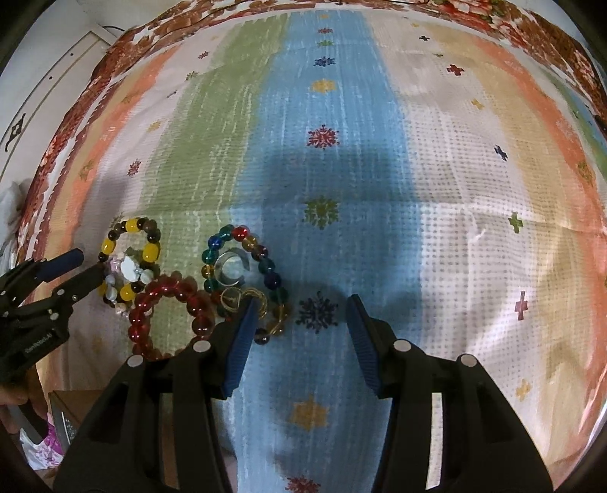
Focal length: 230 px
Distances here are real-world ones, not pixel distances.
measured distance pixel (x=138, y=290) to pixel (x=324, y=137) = 180 millimeters
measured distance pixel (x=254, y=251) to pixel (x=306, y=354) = 66 millimeters
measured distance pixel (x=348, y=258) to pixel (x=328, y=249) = 12 millimeters
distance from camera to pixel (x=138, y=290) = 144 millimeters
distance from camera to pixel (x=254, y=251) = 136 millimeters
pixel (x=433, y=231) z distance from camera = 121 millimeters
